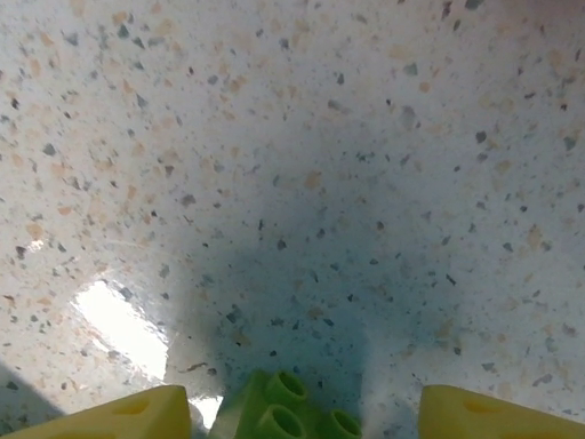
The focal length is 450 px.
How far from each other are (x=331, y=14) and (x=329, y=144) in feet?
0.092

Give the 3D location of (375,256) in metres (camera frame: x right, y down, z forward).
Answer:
(0.020, 0.009, 0.105)

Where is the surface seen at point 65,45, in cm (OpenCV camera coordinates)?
(-5.1, -4.0, 10.3)

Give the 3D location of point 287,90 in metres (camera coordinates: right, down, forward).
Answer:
(-0.001, -0.029, 0.102)

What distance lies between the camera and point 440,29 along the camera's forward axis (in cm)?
9.9

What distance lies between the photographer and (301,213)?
0.105m

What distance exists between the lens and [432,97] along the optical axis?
0.100 meters

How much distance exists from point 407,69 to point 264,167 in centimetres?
3.9

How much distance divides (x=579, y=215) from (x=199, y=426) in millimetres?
106

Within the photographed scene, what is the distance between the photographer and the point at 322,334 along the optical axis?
10.8 centimetres

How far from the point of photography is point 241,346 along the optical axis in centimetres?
10.9

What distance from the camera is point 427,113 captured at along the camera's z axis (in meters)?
0.101

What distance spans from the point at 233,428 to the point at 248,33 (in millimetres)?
82

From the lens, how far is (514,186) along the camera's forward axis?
4.00 inches

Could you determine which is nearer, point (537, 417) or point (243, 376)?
point (537, 417)

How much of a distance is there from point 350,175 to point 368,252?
0.018m

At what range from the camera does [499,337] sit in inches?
4.16

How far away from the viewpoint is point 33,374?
113mm

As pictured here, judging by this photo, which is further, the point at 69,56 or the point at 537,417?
the point at 69,56

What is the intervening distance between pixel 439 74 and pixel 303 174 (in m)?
0.037
